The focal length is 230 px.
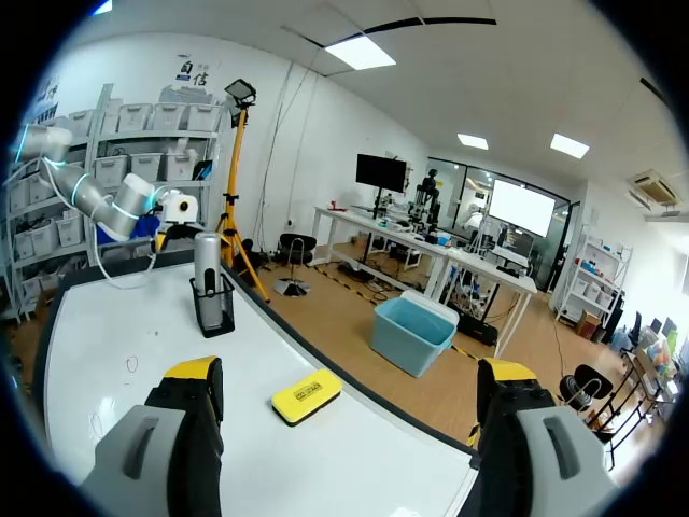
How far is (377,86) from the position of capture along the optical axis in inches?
103.84

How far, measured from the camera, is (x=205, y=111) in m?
1.264

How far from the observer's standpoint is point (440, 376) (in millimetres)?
1386

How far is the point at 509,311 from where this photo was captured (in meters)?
2.634

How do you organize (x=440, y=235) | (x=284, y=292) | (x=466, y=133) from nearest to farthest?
(x=440, y=235)
(x=284, y=292)
(x=466, y=133)

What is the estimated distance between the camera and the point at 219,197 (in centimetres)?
212.8

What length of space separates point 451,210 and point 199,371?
6.113 meters

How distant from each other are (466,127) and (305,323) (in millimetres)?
4116

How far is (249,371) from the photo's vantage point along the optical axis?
0.325m

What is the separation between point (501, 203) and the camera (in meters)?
1.659

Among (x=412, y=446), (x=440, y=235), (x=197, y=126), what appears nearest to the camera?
(x=412, y=446)

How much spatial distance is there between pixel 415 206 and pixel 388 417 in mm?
3062

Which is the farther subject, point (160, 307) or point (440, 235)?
point (440, 235)

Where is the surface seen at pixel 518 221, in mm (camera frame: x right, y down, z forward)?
(1482, -373, 1575)

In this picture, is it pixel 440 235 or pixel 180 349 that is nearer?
pixel 180 349

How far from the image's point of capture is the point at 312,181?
308.7cm

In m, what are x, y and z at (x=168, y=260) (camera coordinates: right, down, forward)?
(-0.612, -0.012, 0.586)

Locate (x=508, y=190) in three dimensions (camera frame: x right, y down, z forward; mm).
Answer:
(1397, -648, 1569)

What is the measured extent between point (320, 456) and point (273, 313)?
34.2 cm

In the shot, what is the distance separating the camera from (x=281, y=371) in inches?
13.62

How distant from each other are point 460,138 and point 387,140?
1555mm

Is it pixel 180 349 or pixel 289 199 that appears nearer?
pixel 180 349

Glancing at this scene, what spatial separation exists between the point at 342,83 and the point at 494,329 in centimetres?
389.2
